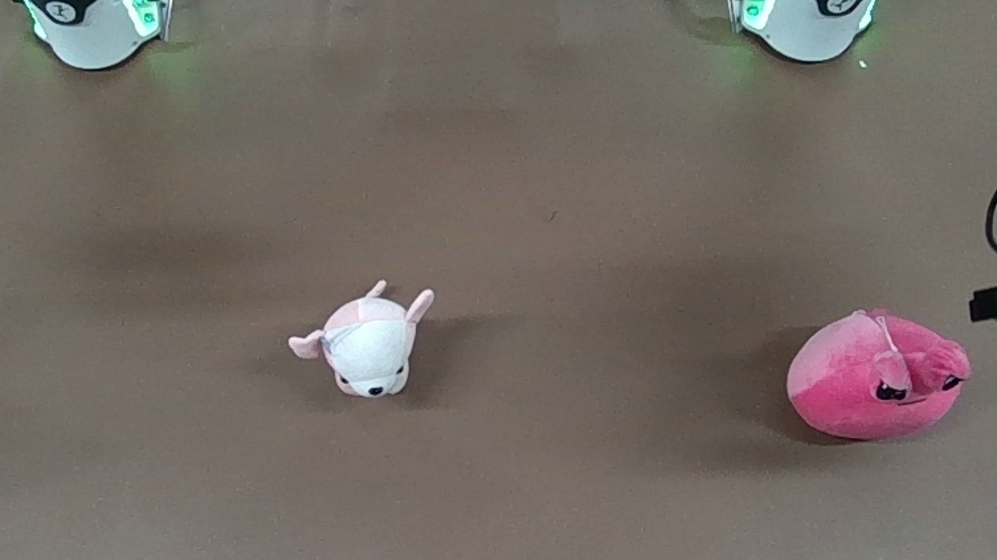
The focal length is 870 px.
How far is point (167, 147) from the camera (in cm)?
124.3
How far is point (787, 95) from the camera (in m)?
1.258
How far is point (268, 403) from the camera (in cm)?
110.9
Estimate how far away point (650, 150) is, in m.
1.230
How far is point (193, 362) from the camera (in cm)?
113.0
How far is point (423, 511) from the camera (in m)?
1.057
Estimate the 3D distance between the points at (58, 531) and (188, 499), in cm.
15.9
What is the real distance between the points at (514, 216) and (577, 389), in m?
0.259
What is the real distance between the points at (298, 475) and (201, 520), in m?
0.127
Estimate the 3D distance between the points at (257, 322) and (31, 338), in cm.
29.7
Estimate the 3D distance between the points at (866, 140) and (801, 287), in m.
0.254
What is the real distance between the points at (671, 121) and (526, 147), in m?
0.214
